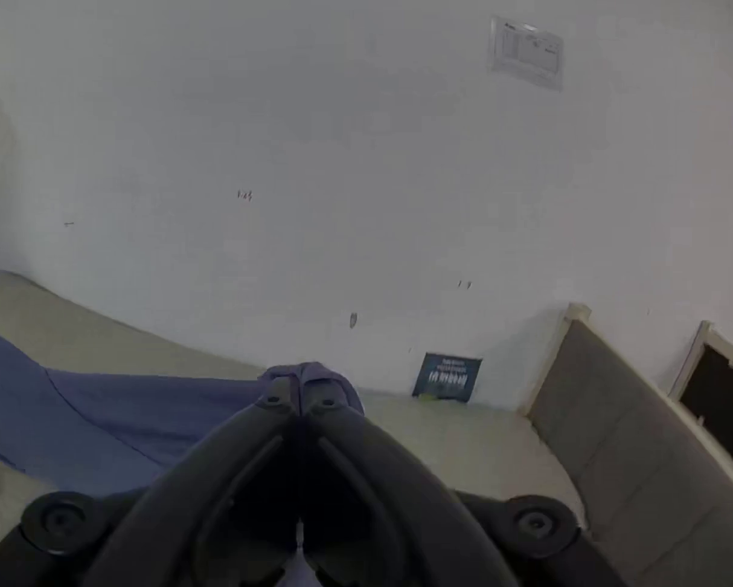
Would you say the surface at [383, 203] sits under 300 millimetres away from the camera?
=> No
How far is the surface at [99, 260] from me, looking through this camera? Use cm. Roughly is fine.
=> Approx. 87 centimetres
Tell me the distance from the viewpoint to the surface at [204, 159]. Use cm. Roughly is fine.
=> Approx. 77 centimetres
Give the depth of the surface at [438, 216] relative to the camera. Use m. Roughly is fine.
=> Approx. 0.83 metres
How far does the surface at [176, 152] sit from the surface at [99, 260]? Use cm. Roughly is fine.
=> Approx. 46 centimetres
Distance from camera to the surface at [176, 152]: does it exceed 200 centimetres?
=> No
